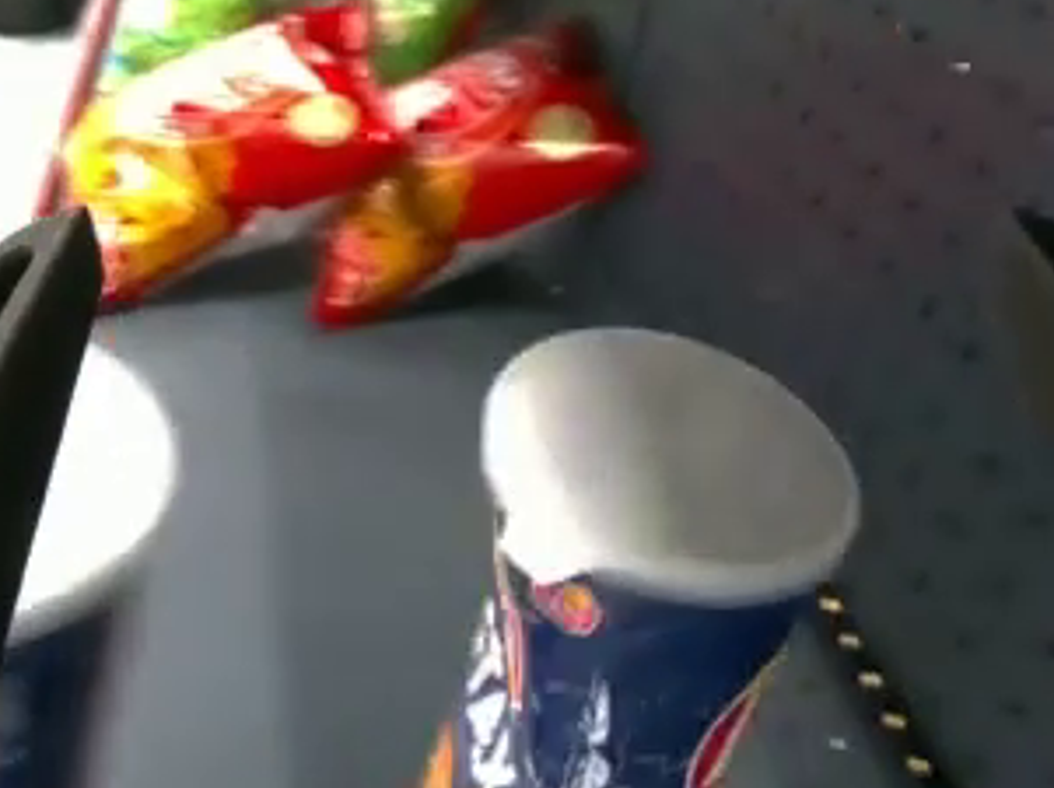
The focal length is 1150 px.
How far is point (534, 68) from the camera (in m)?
0.67
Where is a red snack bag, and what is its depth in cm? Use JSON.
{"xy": [527, 148], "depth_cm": 63.8}
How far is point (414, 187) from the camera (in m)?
0.64
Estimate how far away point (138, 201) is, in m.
0.60
